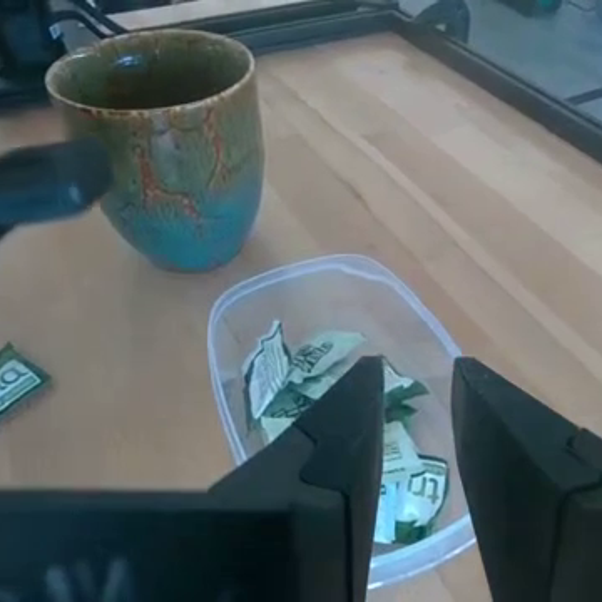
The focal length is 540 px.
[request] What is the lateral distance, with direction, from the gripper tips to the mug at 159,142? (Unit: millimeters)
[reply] Left 106 millimeters
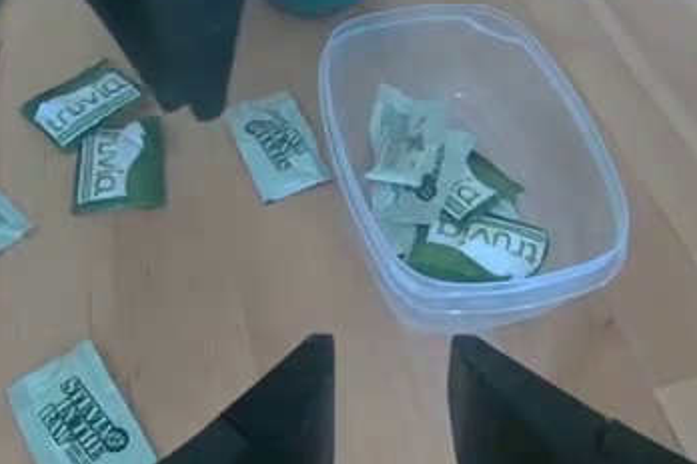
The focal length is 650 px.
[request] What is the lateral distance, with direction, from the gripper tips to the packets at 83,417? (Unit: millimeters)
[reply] Left 99 millimeters
